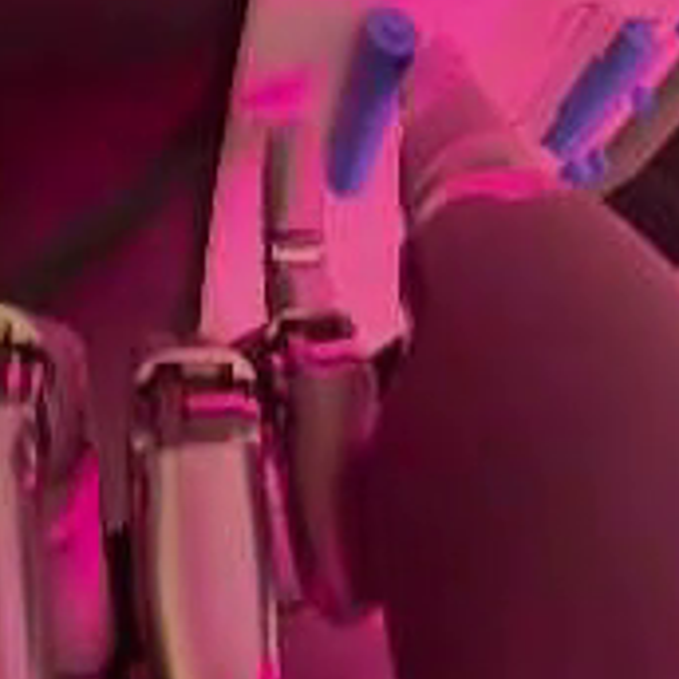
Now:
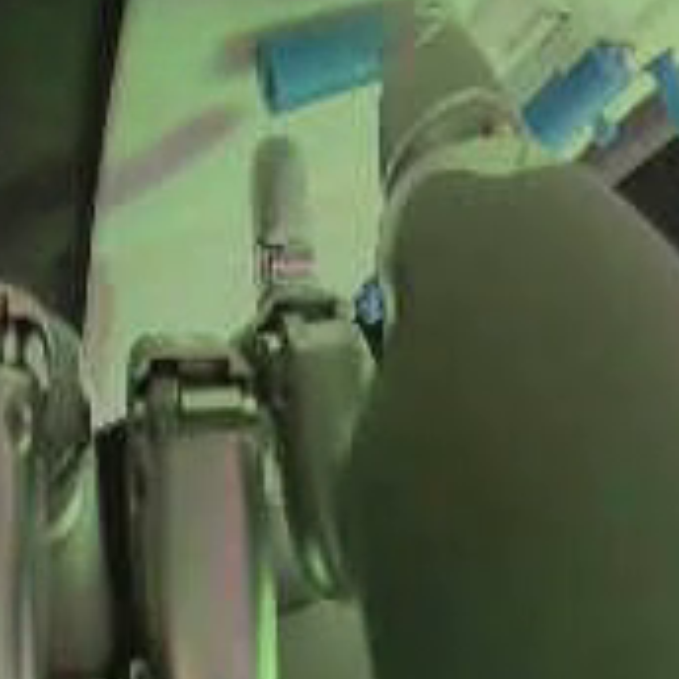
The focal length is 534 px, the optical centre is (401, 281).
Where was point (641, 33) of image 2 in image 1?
[663, 5]
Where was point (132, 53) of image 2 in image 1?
[240, 125]
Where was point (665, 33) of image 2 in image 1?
out of view
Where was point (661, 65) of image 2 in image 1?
out of view
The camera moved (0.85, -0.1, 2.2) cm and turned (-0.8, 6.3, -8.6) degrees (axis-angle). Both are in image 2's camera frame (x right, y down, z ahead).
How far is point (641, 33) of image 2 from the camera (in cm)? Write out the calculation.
In image 1: (663, 5)
Lens distortion: too large to triangulate
Depth by eye ≈ 24.5 cm
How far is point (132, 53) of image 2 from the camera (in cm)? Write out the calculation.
In image 1: (240, 125)
Lens distortion: too large to triangulate
Depth by eye ≈ 10.4 cm
